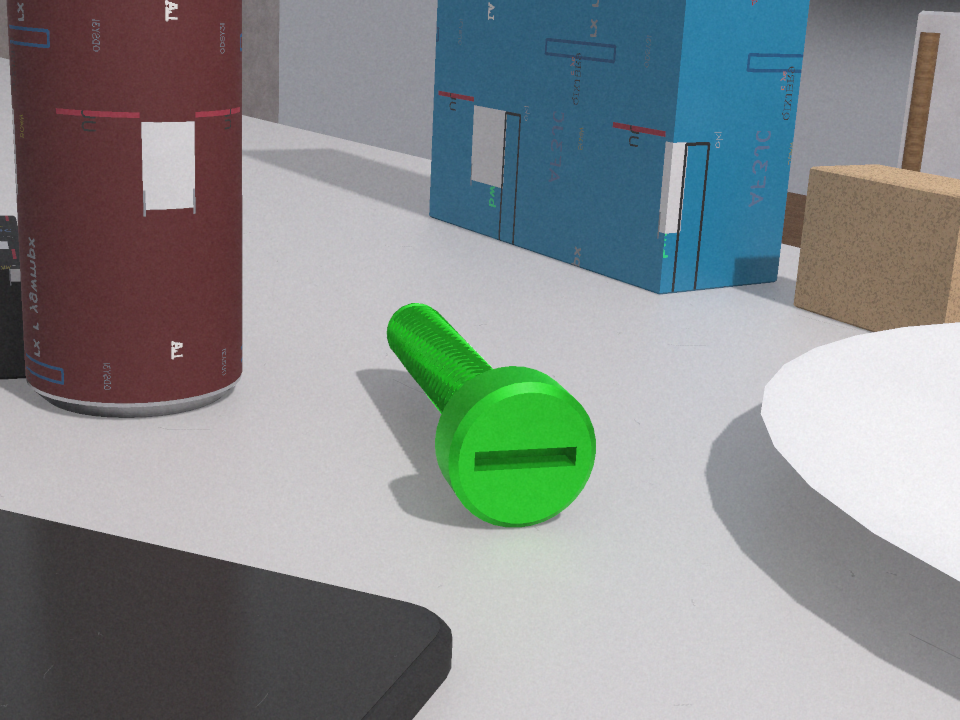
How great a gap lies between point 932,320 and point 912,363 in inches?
2.94

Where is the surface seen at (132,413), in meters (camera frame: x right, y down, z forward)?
(-0.083, 0.013, 0.305)

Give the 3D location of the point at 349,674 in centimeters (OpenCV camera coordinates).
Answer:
(-1.9, 4.5, 18.2)

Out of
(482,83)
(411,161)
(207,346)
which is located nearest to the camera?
(207,346)

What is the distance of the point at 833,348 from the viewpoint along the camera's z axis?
1.084 feet

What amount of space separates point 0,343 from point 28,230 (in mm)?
42

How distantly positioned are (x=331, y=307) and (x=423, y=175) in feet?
1.036

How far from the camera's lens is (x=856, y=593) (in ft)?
0.769

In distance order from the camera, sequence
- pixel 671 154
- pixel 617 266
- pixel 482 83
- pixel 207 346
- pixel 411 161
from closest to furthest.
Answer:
pixel 207 346, pixel 671 154, pixel 617 266, pixel 482 83, pixel 411 161

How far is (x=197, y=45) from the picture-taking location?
287 millimetres

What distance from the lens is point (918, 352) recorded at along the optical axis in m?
0.341

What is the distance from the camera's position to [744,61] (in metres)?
0.454

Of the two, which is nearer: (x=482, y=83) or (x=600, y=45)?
(x=600, y=45)

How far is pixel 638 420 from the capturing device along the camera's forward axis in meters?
0.324

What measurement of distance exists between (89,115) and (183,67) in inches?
0.91

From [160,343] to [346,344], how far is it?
0.282 ft

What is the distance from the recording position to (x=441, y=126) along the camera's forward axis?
57.5 centimetres

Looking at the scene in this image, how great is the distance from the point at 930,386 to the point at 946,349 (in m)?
0.028

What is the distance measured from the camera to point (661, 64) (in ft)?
1.466

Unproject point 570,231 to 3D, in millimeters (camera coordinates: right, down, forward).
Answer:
(35, -50, 502)

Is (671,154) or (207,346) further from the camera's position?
(671,154)

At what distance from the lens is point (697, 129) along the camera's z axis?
451mm

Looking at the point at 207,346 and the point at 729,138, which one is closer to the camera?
the point at 207,346
